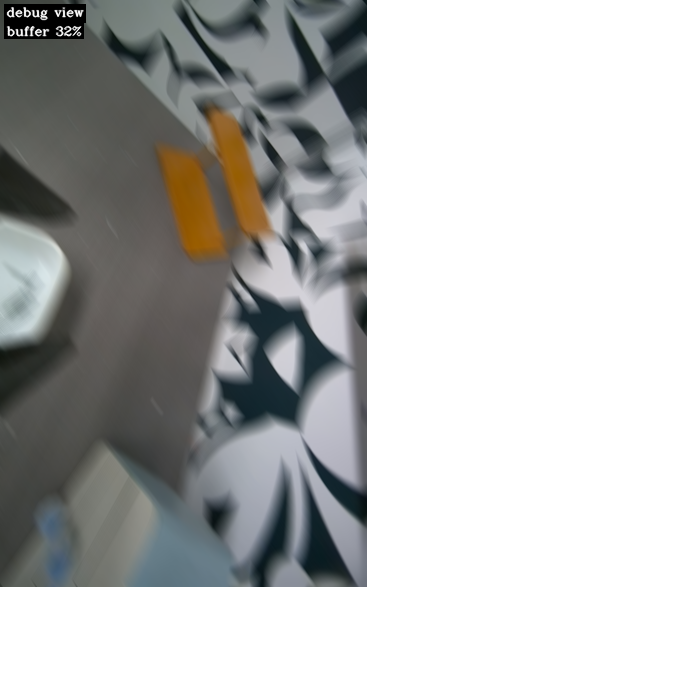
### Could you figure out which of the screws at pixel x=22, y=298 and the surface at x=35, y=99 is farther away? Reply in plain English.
When the screws at pixel x=22, y=298 and the surface at x=35, y=99 are compared by camera distance, the farther is the surface at x=35, y=99.

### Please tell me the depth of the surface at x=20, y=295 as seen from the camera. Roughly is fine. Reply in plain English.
The picture puts the surface at x=20, y=295 at a depth of 30 cm.

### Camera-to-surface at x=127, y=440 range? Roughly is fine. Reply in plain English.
The picture puts the surface at x=127, y=440 at a depth of 35 cm.

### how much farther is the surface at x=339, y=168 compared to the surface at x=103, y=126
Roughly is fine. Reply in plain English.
From the viewpoint, the surface at x=339, y=168 is farther than the surface at x=103, y=126 by approximately 11 cm.

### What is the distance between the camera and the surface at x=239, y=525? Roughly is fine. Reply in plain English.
The distance from the camera to the surface at x=239, y=525 is 33 cm.

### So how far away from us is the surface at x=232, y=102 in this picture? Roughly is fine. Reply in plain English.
The depth of the surface at x=232, y=102 is 56 cm.

